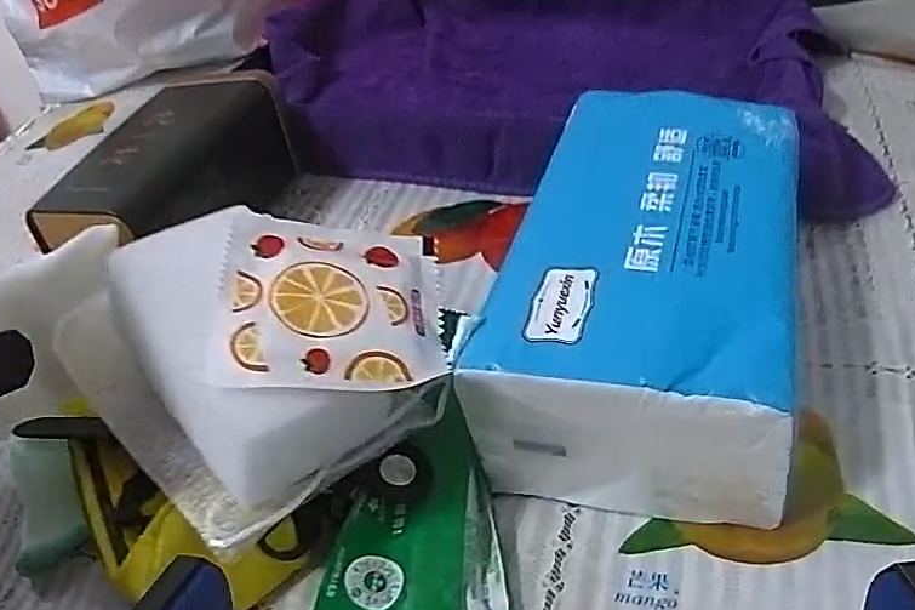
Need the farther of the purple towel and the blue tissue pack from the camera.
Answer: purple towel
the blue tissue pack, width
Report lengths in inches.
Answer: 3.3
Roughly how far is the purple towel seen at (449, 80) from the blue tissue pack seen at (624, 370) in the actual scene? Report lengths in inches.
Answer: 12.0
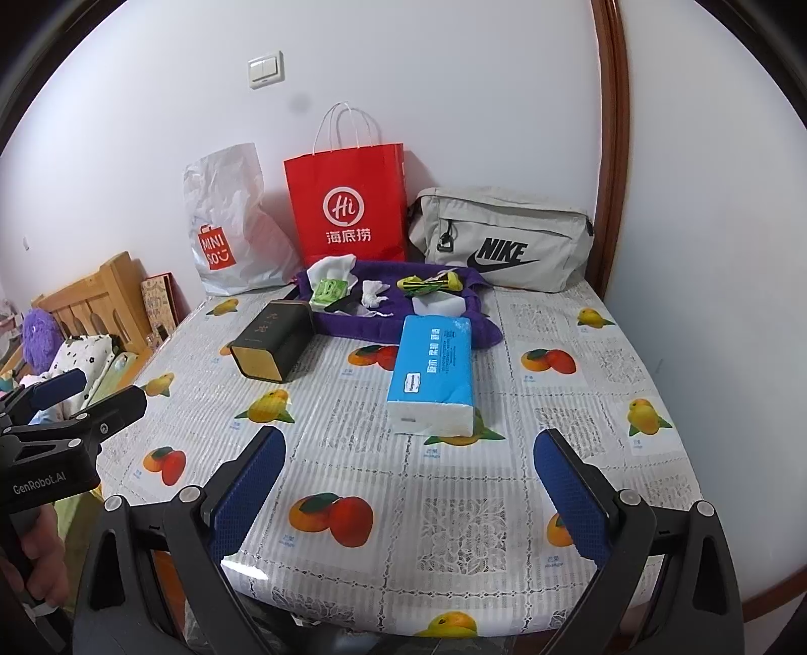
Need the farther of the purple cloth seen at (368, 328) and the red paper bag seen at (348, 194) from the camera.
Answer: red paper bag
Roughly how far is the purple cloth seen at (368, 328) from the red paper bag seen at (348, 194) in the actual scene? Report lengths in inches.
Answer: 11.5
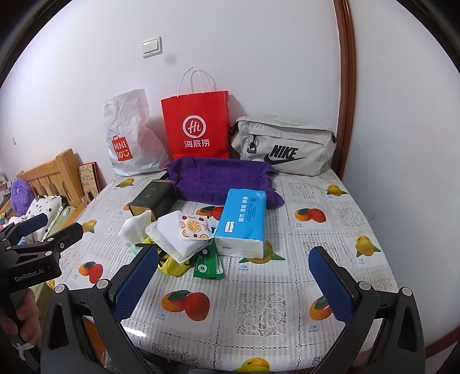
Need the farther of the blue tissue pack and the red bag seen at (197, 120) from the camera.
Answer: red bag
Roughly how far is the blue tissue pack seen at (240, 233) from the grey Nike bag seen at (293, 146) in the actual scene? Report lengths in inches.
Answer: 15.0
